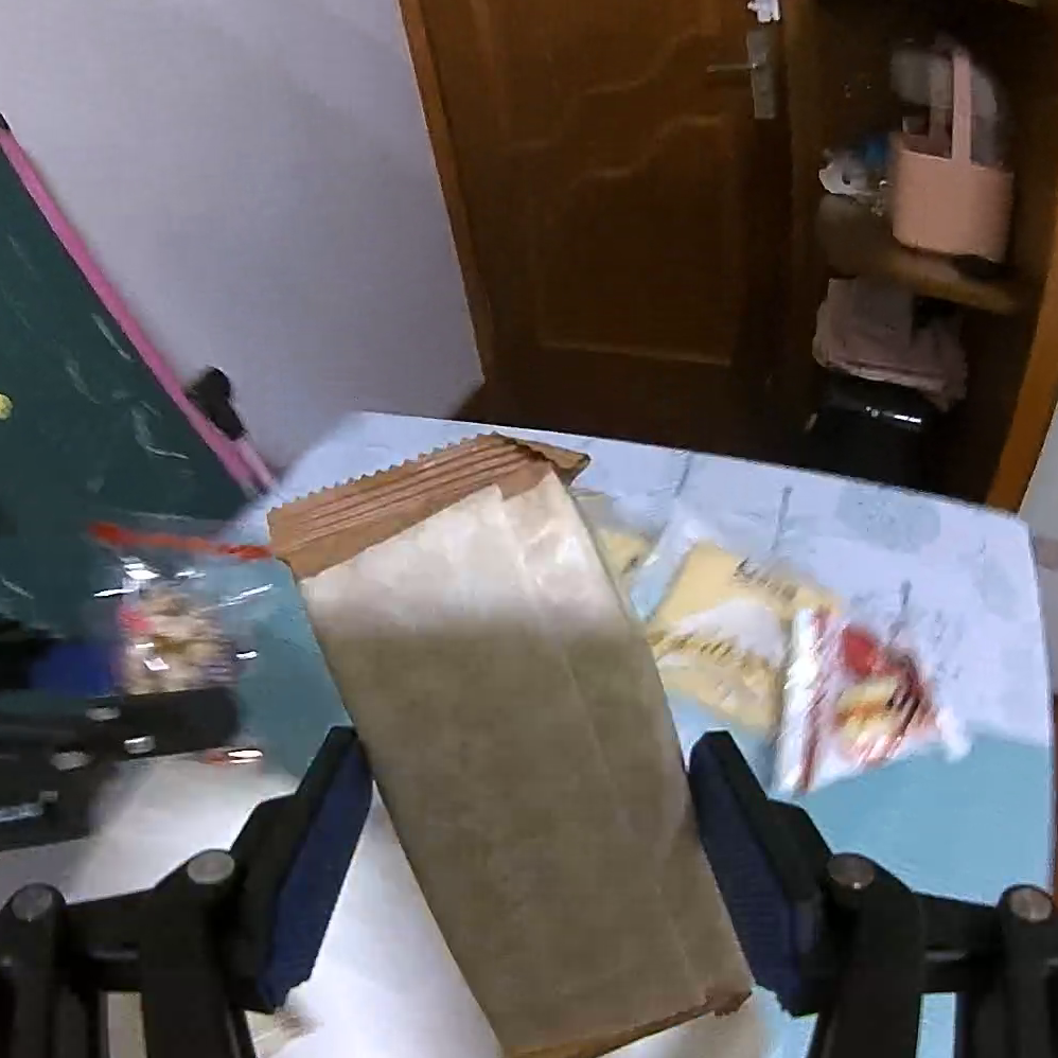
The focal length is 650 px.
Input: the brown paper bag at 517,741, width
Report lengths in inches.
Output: Best guess: 2.1 in.
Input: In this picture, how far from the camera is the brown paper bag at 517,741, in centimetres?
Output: Approximately 10.9 cm.
